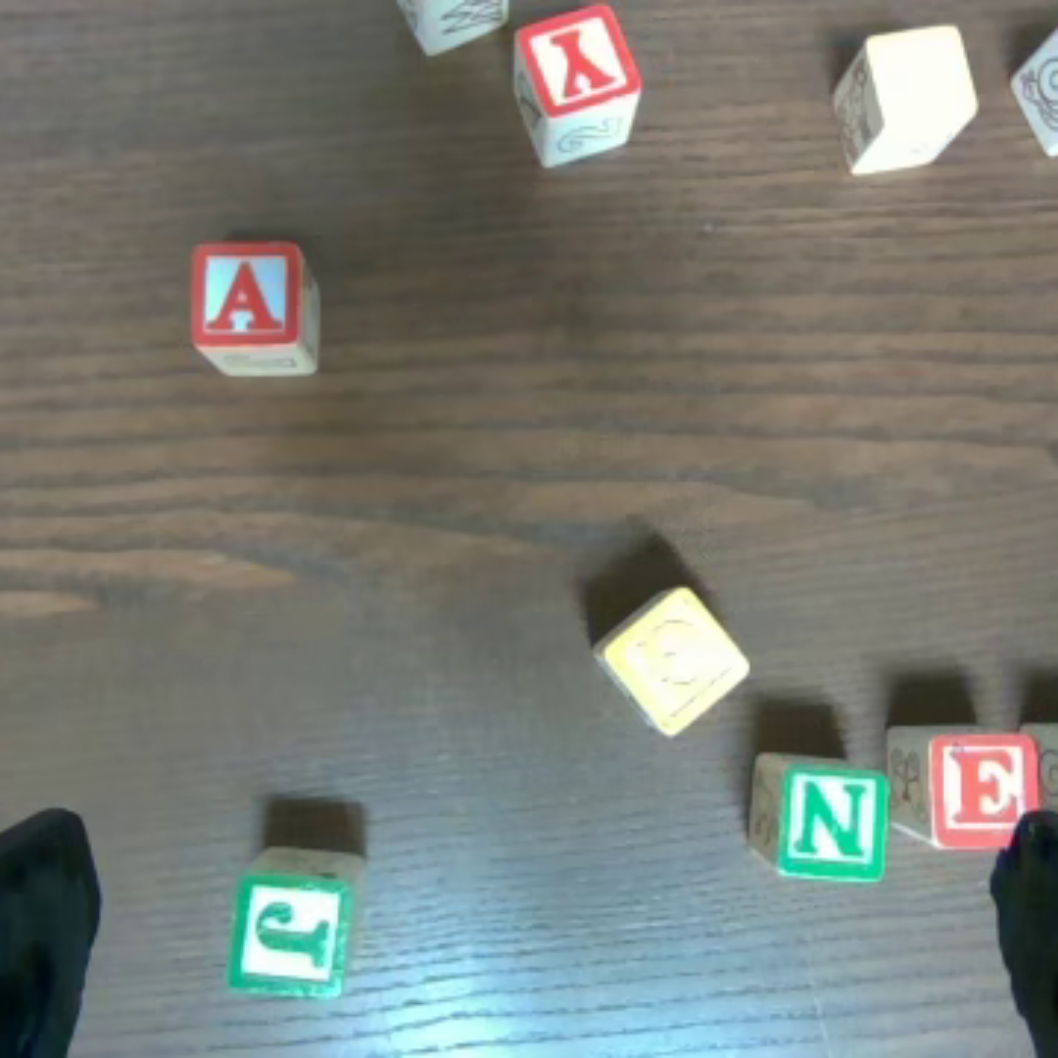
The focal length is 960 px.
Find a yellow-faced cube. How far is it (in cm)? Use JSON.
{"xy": [671, 659], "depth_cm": 26.0}
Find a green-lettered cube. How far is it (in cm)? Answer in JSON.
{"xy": [292, 927], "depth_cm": 24.8}
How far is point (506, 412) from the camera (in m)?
0.297
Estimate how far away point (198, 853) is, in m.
0.278
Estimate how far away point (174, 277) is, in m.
0.296
